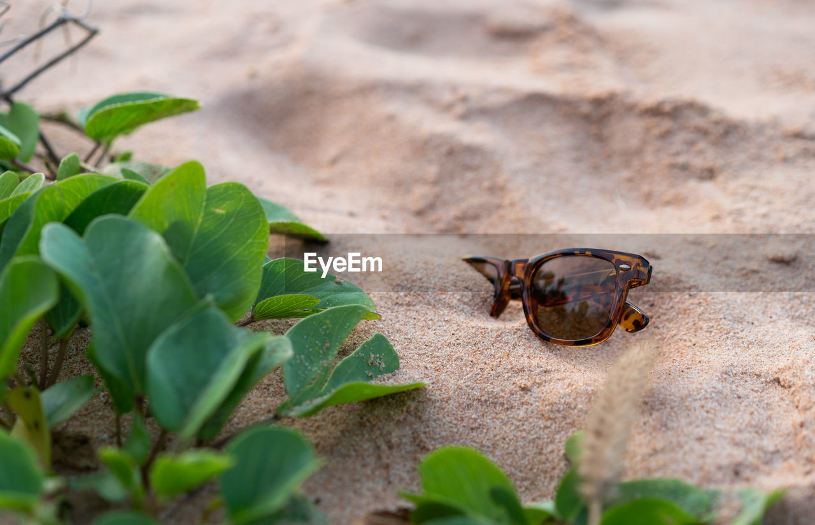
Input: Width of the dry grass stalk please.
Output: about 1.7 cm
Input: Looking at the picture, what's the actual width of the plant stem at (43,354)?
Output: about 0.4 cm
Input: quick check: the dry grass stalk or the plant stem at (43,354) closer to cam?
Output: the dry grass stalk
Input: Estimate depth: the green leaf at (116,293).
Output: about 30.6 cm
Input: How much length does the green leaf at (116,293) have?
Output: about 9.6 cm
